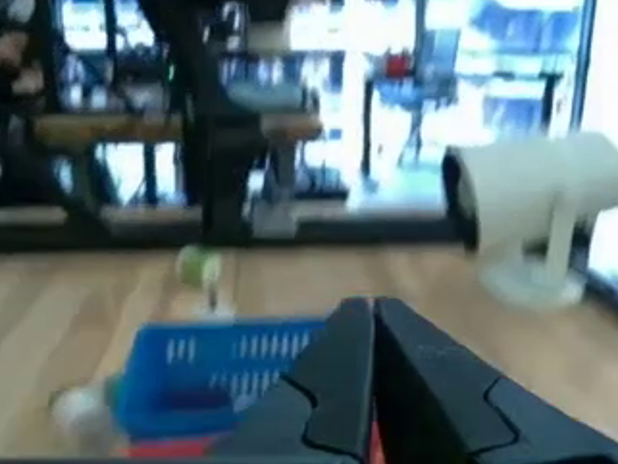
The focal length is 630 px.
which of pixel <534, 193> and pixel <524, 114> does the camera see from farther away Answer: Pixel <524, 114>
Which one's nearer, pixel <108, 139> or pixel <586, 103>? Answer: Pixel <108, 139>
Is the distance from the camera to pixel <430, 343> smaller than the distance from the camera to pixel <515, 305>? Answer: Yes
